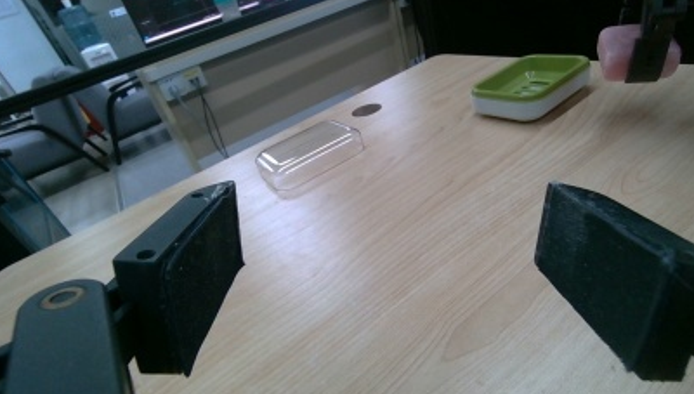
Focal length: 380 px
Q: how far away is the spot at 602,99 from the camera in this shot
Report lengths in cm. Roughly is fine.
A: 43 cm
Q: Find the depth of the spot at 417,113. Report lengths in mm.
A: 540 mm
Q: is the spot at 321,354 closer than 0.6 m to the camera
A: Yes
